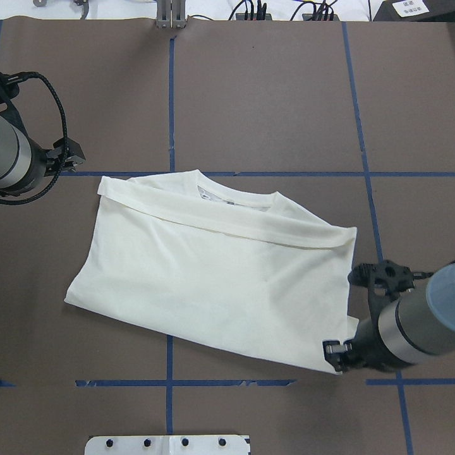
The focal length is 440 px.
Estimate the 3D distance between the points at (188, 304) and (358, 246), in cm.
34.9
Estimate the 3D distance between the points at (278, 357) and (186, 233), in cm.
27.6
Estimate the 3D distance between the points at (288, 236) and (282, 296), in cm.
12.2
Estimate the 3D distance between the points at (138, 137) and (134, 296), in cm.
34.4
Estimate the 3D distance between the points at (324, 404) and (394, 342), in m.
0.279
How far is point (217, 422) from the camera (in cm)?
73.6
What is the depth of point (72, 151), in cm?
58.0
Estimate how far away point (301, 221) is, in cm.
84.7
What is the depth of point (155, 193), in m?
0.876
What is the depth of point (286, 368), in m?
0.767
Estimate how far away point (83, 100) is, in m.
0.966
